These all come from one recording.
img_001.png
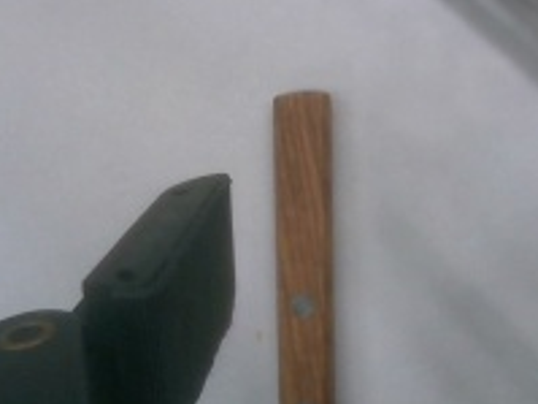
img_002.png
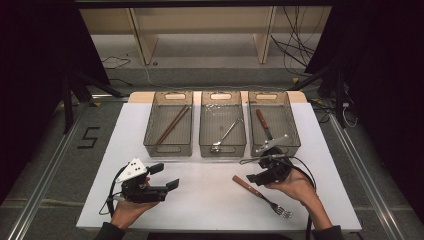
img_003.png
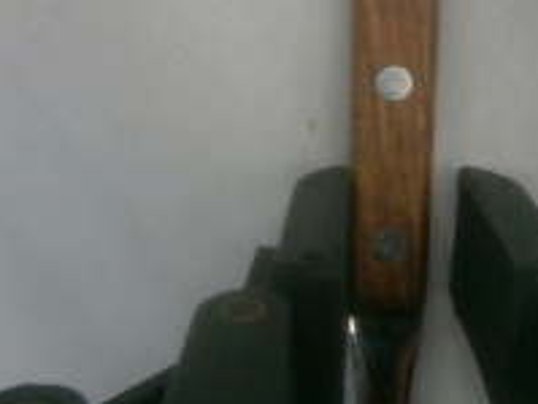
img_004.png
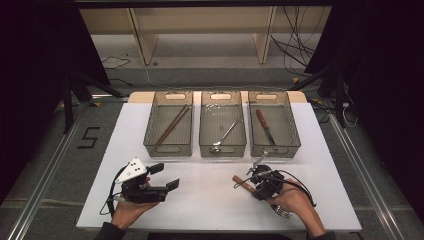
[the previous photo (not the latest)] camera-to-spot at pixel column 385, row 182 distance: 9.7 cm
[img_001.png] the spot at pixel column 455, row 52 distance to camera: 17.1 cm
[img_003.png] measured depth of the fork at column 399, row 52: 9.6 cm
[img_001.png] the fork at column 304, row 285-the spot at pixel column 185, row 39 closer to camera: the fork at column 304, row 285
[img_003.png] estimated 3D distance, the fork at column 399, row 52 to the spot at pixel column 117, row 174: 5.9 cm
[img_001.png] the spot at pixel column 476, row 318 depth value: 15.5 cm
